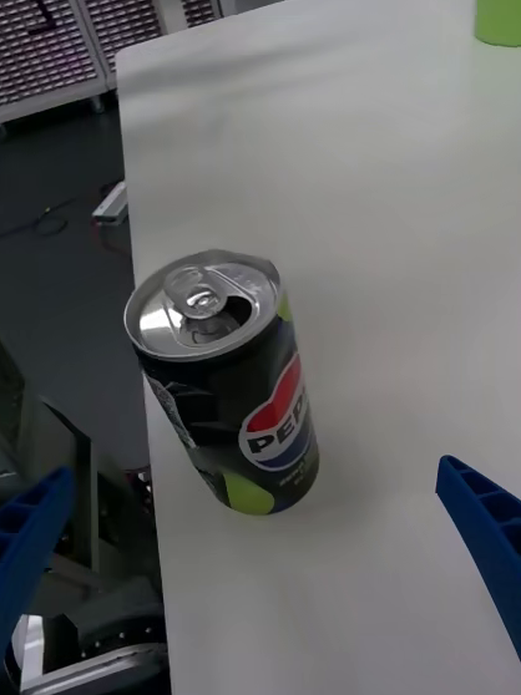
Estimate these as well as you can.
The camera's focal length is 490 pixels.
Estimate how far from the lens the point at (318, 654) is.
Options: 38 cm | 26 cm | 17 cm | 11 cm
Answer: 17 cm
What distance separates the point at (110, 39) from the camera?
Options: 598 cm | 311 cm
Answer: 311 cm
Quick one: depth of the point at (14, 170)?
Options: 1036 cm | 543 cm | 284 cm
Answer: 284 cm
